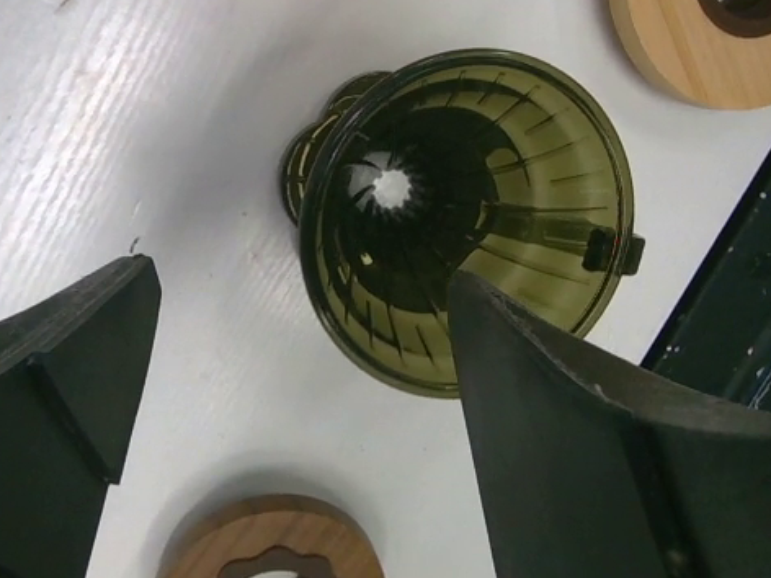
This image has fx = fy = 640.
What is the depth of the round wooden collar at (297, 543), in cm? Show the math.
True size: about 7.7 cm
Edge pixels: (182, 543), (369, 543)
Size in the image = 369 - 182 = 187 px
Depth = focal length * true size / size in the image = 640 * 7.7 / 187 = 26.4 cm
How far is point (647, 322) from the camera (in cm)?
30.7
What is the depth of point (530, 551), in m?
0.089
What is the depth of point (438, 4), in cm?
25.8
